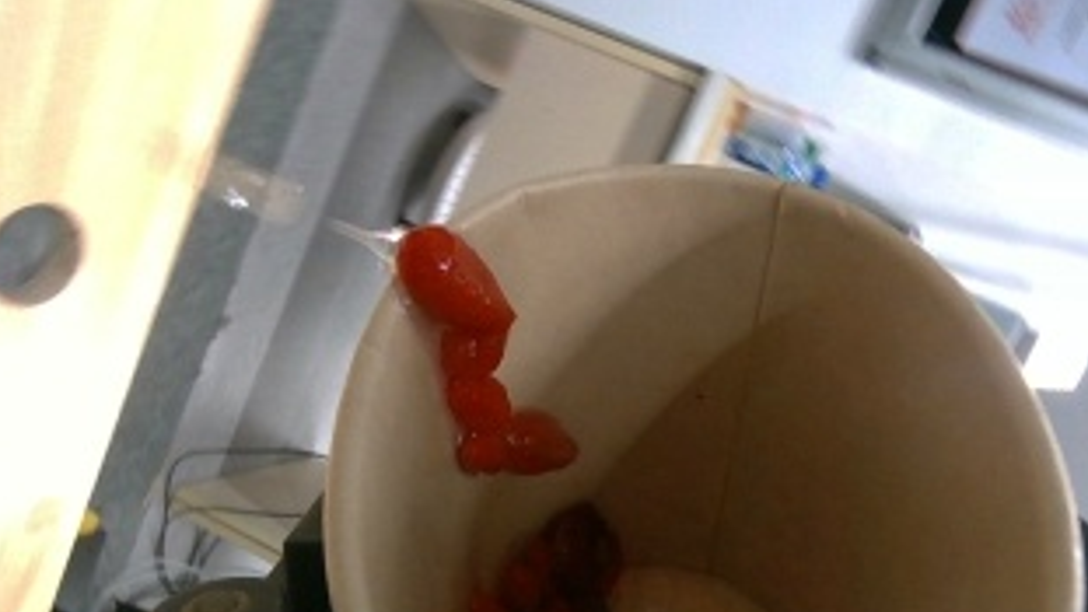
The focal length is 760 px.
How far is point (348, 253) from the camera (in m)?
1.798
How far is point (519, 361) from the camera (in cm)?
11.2
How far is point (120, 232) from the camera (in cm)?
38.4
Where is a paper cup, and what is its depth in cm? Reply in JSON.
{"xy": [771, 368], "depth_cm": 12.3}
